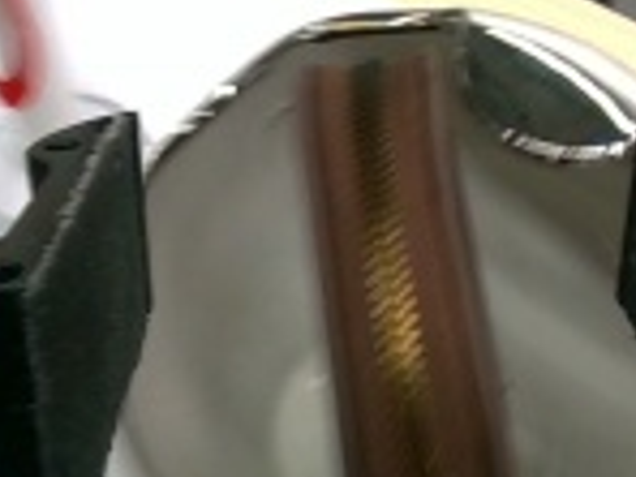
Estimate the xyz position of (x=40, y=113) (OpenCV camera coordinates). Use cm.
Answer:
(-8.3, -3.7, 27.8)

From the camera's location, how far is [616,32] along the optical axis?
38.2cm

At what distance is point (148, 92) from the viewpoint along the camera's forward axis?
0.340 meters

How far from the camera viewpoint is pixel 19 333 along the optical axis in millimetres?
76

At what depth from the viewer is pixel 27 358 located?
0.076 meters

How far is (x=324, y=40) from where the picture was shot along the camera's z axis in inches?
7.88

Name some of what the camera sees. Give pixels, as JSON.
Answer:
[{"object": "white egg-shaped cup", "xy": [264, 367]}]

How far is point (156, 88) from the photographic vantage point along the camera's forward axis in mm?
341

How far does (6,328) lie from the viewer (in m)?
0.076

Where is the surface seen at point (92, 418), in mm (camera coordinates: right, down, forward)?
(-21, 17, 89)

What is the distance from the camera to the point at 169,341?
20.6cm
